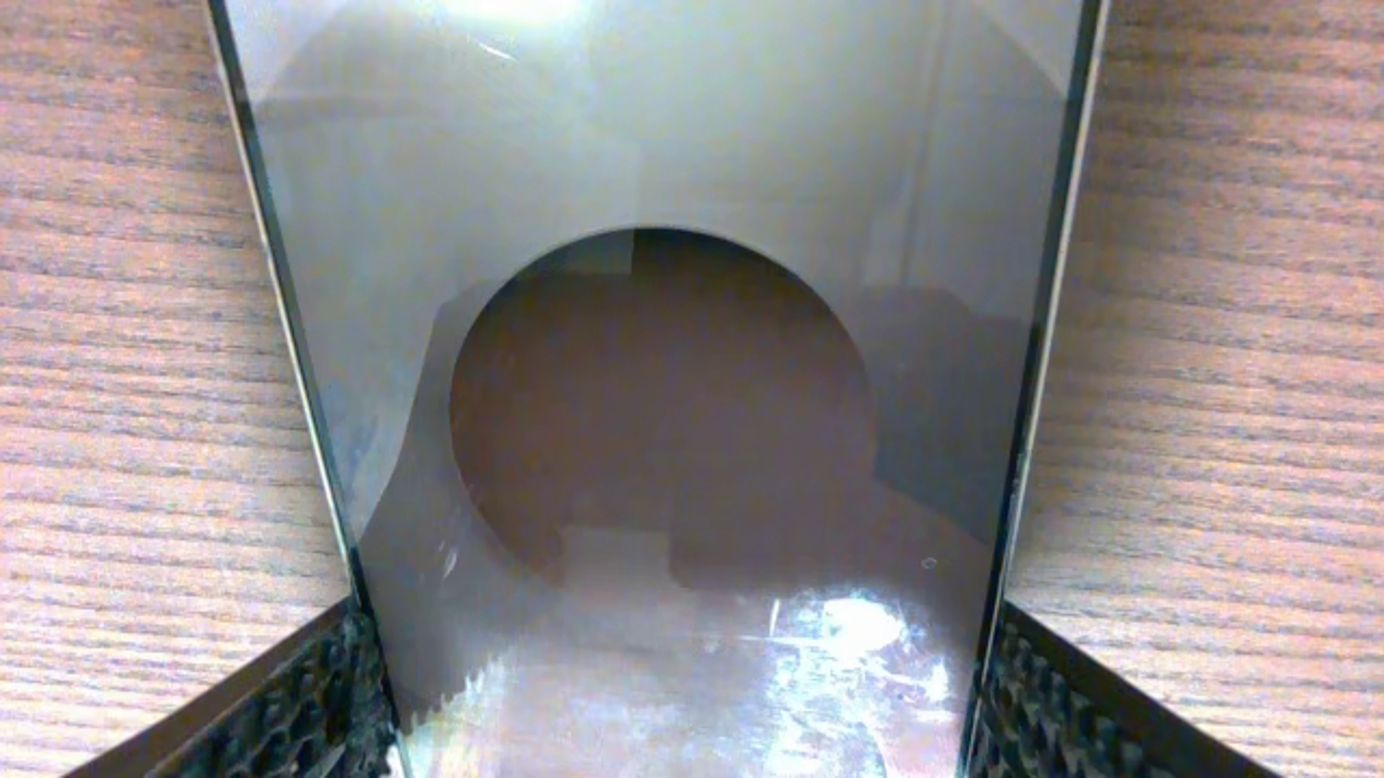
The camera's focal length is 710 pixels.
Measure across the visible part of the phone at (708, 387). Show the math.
Physical size ≈ 8.0 cm
Opposite edges: (301, 387), (1041, 387)
Apparent size = 1041 − 301 = 740 px
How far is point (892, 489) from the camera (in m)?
0.078
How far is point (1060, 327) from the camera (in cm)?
7.8
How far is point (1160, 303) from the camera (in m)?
0.077
